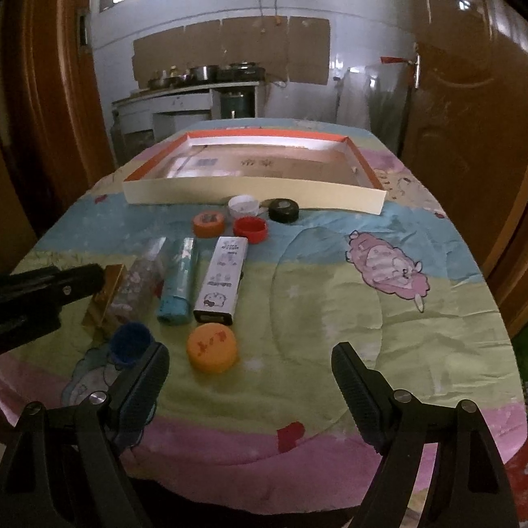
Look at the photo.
Question: Can the hand, opened 1.5 centimeters, get around the orange cap? Write 1 for yes and 0 for no.
Answer: 0

Question: What's the distance to the table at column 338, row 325 from the camera position? [cm]
Answer: 15.6

Question: Say which is nearer to the lens: the orange cap or the teal tube.
Answer: orange cap

Question: Which has the larger distance to the camera, the shallow cardboard tray or the white box?
Answer: shallow cardboard tray

